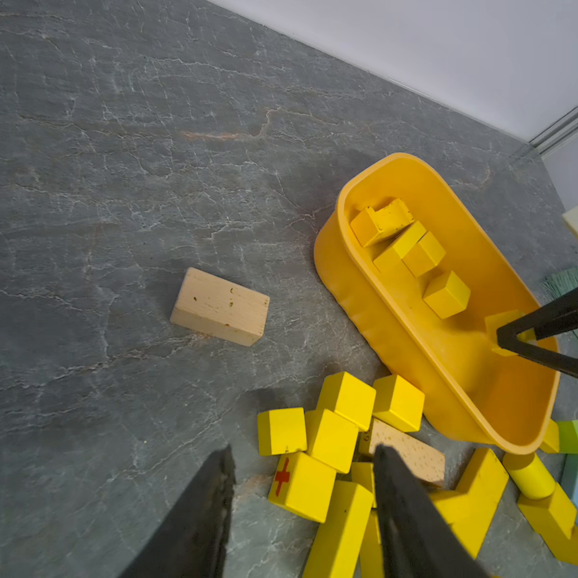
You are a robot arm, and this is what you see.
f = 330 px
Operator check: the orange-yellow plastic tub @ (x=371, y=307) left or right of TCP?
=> Right.
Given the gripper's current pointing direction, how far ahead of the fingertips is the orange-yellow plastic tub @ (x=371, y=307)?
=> 15.6 centimetres.
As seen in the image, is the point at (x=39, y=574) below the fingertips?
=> Yes.
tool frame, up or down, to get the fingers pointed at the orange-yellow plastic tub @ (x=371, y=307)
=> Down.
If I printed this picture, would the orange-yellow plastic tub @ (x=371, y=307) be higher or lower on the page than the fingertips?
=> Higher.
